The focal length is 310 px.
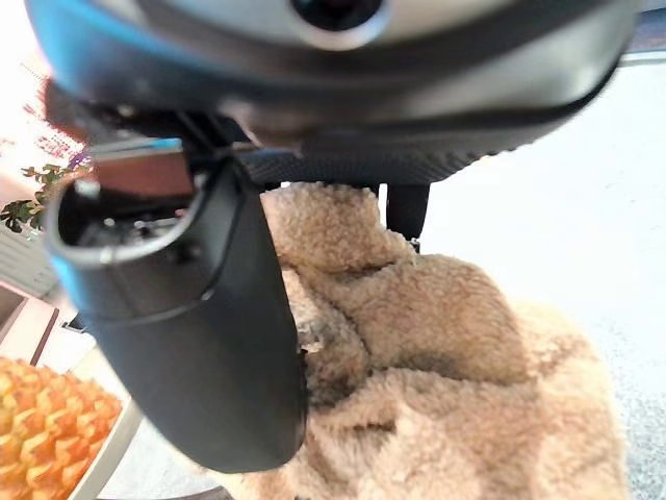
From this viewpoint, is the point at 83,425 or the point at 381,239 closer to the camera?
the point at 381,239

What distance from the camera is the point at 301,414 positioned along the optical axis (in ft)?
0.244

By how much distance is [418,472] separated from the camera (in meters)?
0.074

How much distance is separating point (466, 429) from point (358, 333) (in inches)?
1.34

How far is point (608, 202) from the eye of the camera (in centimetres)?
46.8

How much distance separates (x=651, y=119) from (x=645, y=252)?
0.260 m

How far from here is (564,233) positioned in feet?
1.594

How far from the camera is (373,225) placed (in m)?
0.087

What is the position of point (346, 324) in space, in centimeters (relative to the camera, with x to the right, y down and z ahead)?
(0.4, 1.7, 8.4)

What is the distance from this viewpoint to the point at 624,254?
0.414 meters

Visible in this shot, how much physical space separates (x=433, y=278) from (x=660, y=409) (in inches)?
16.01

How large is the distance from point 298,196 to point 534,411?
8.1cm

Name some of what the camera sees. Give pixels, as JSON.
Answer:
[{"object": "cloth", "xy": [436, 353]}]

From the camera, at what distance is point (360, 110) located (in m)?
0.045

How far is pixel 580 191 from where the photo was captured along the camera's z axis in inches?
20.03

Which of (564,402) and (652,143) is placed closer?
(564,402)

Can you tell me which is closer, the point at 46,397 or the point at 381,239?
the point at 381,239

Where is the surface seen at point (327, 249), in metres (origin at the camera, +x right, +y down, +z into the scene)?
(-0.001, -0.003, 0.087)
